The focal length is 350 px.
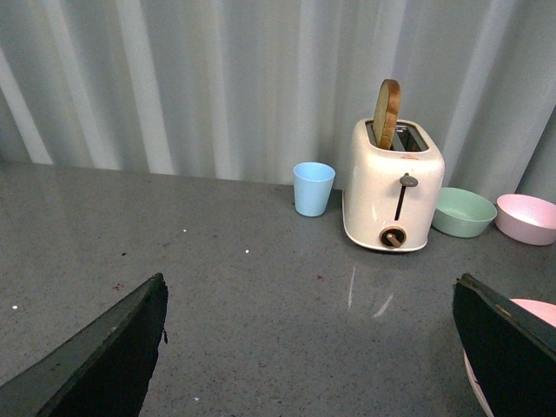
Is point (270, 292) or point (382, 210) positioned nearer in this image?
point (270, 292)

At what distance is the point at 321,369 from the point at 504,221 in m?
0.461

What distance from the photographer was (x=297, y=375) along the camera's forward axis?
1.227 ft

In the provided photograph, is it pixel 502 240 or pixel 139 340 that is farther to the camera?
pixel 502 240

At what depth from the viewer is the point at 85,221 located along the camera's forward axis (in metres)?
0.623

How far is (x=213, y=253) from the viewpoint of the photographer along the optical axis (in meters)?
0.552

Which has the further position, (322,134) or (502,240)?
(322,134)

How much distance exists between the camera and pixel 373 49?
23.66 inches

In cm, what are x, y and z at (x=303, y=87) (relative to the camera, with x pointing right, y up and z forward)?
(4.9, 23.6, 64.7)

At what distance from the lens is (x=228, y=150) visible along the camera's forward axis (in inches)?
28.79

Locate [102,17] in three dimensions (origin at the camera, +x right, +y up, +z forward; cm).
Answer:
(-33.4, 37.2, 65.3)

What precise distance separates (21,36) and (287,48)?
1.767ft

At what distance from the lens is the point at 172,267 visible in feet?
1.709

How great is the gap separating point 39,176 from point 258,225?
53.6 cm

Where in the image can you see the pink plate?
(534,311)

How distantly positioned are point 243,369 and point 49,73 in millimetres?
738

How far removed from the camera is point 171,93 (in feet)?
2.295

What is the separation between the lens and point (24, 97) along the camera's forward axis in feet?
2.439
